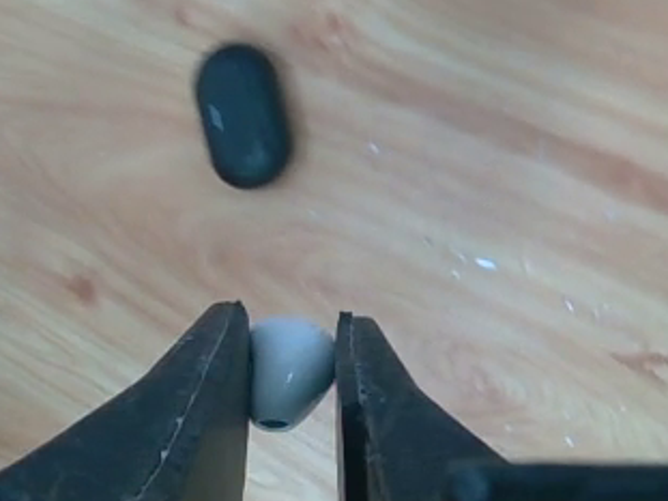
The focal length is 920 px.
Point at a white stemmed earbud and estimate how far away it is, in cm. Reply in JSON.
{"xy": [288, 342], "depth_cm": 15.0}
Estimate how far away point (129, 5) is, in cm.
45.0
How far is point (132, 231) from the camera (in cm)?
44.6
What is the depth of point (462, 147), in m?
0.392
